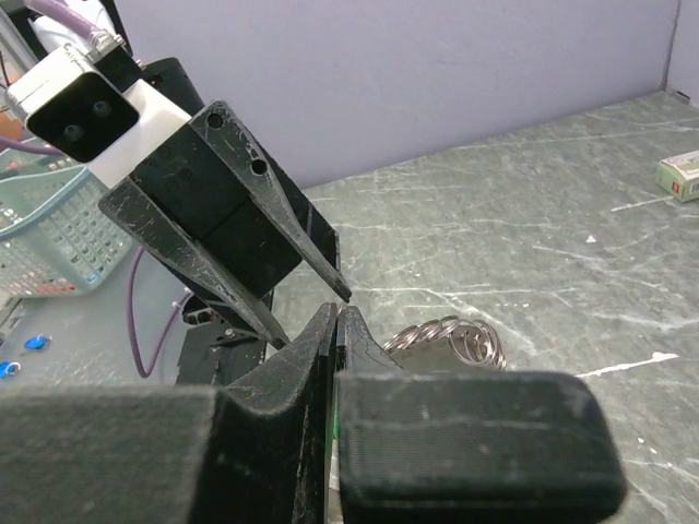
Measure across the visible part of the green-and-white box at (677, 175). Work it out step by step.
Actual size ≈ 5.6 cm
Opposite edges: (677, 156), (677, 199)
Size in the image = 199 - 156 = 43 px
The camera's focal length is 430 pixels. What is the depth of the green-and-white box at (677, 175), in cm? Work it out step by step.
Depth = focal length × actual size / size in the image = 430 × 5.6 / 43 = 56.0 cm
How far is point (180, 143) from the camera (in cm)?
22.1
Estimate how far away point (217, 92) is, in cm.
73.2
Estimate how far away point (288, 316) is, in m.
0.59
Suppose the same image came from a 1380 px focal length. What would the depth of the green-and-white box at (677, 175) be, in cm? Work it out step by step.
Depth = focal length × actual size / size in the image = 1380 × 5.6 / 43 = 179.7 cm
